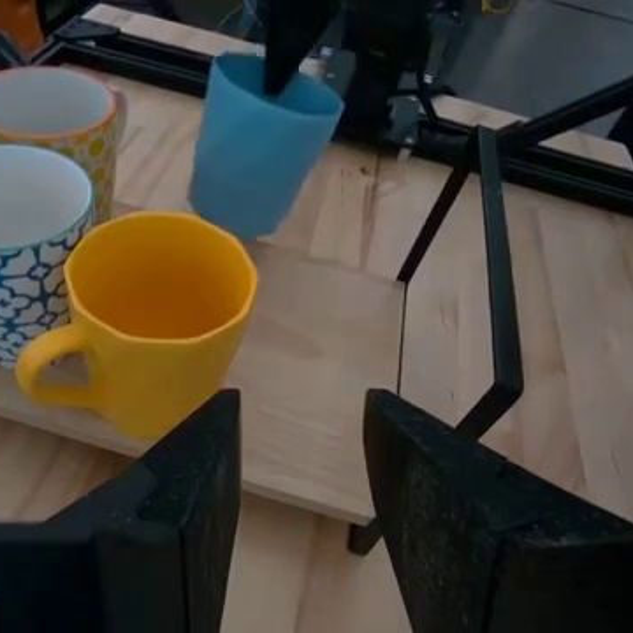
**Reading the picture as a north-up map, is the yellow-patterned mug at [43, 106] further south than the yellow mug at [160, 271]?**
no

**If you kept only the pixel columns with index below width / 2, would the yellow-patterned mug at [43, 106] still be visible?**
yes

**To line the yellow-patterned mug at [43, 106] up horizontally with the yellow mug at [160, 271] in the image, which way should it slide, right or left?**
right

